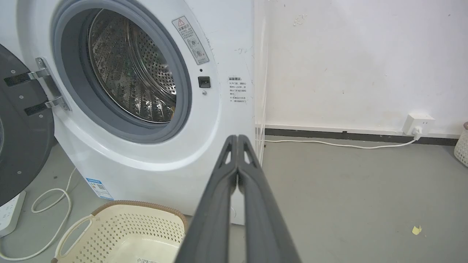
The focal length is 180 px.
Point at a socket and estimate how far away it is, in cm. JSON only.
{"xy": [421, 121], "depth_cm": 80.0}
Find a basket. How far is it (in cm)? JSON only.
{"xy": [134, 233], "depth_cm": 57.7}
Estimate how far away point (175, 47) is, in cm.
33.6
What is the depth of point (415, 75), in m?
0.703
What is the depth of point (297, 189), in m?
0.714
